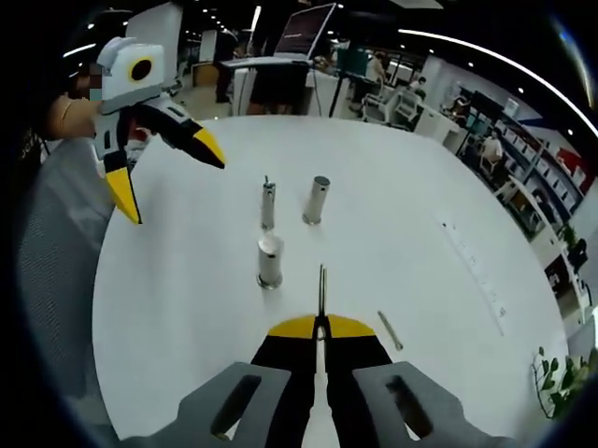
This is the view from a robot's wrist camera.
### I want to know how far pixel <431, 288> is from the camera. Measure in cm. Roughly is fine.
23 centimetres, roughly.

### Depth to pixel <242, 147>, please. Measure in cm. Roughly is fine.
Approximately 36 centimetres.

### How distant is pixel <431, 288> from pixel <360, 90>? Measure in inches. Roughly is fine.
~159 inches

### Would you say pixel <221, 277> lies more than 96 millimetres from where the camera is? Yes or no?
yes

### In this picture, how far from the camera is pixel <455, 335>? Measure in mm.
Somewhere near 184 millimetres.

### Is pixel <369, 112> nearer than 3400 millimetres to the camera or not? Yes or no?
yes

